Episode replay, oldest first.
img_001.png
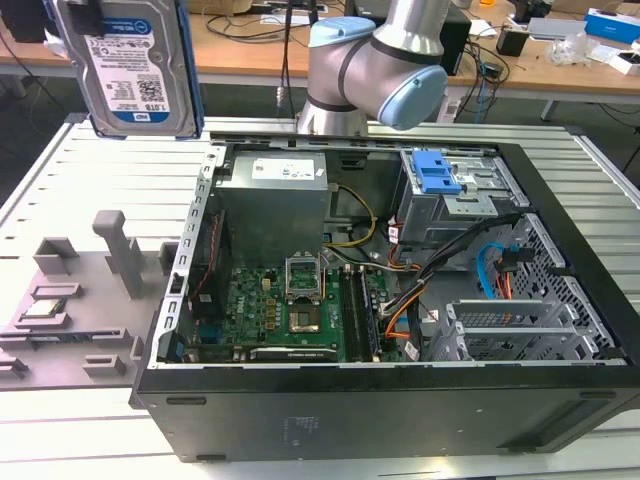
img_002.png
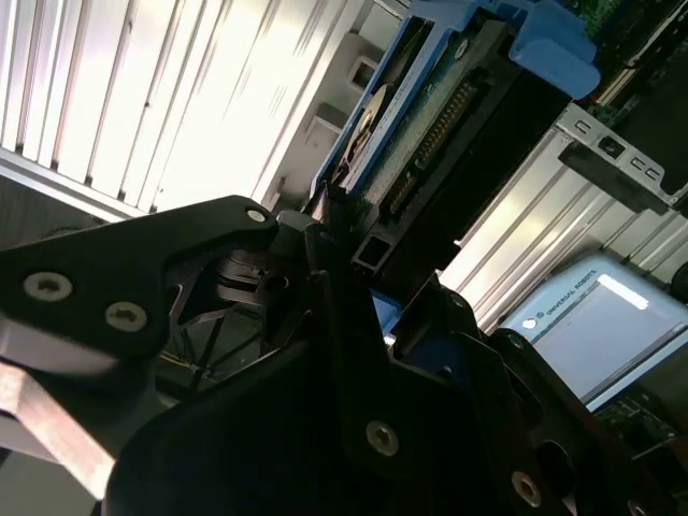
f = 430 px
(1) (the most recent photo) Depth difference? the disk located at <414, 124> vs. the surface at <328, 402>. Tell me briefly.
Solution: 2 in.
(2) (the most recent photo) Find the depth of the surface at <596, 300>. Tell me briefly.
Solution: It's about 21 in away.
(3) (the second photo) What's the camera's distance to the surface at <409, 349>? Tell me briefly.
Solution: Close to 5 in.
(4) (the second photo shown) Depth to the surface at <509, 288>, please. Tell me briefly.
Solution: 23 in, roughly.
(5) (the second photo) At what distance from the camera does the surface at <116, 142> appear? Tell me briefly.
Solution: 19 in, roughly.
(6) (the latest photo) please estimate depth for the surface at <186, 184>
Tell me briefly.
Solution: Close to 20 in.
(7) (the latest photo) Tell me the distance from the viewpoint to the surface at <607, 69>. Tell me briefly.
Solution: Its depth is about 14 in.
